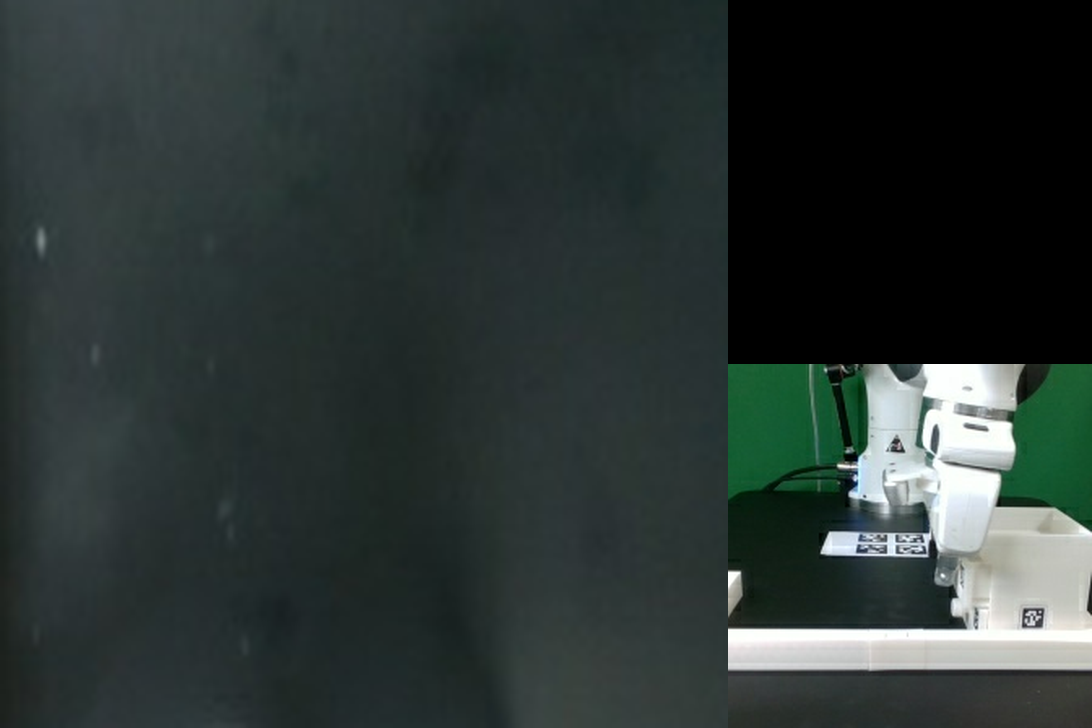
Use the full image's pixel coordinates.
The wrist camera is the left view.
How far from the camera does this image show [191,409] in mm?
138

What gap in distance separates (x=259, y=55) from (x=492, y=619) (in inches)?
2.84

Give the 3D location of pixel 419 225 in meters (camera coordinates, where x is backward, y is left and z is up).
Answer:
(-0.137, -0.010, 0.014)

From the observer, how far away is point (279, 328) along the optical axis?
5.42 inches

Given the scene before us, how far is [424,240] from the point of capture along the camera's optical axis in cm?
13.8

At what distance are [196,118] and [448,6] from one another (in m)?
0.045

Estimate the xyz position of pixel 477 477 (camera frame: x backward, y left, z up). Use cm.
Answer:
(-14.2, -2.1, -1.2)

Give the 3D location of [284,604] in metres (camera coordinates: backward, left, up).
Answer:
(-0.143, 0.015, -0.025)

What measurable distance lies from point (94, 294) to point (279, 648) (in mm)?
50

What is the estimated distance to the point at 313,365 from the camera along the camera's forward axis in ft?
0.455

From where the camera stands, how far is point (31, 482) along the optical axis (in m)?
0.138

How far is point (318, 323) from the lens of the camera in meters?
0.138

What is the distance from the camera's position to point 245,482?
0.140 metres

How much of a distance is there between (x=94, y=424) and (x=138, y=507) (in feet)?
0.038

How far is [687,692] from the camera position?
14.9 centimetres

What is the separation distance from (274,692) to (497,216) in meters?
0.065

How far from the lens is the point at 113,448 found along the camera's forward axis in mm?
138
